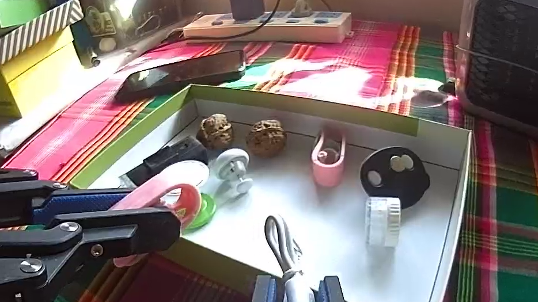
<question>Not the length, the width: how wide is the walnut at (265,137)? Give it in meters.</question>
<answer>roughly 0.029 m</answer>
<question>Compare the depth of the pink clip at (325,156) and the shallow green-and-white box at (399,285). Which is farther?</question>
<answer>the pink clip</answer>
